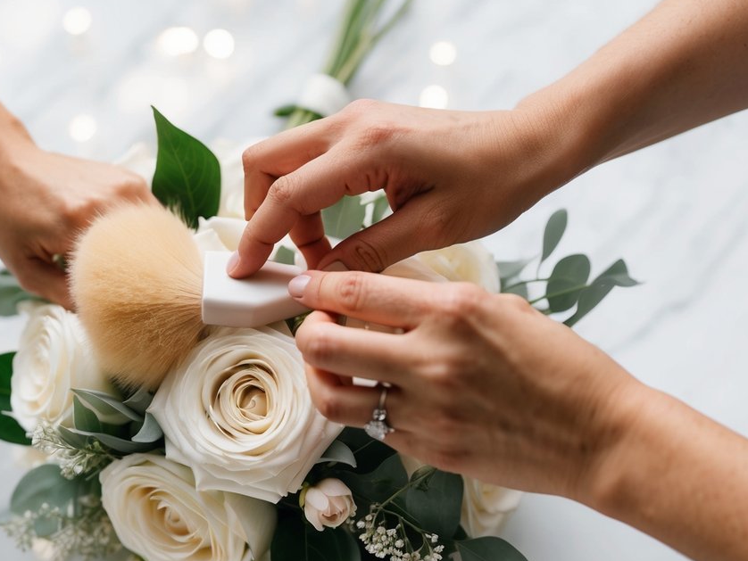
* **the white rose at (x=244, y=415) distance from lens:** 560 mm
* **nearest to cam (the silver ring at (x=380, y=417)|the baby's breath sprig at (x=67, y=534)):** the silver ring
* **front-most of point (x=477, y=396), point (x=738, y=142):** point (x=477, y=396)
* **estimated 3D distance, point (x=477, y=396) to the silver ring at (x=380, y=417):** 43 mm
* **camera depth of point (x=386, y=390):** 533 mm
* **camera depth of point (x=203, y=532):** 585 mm
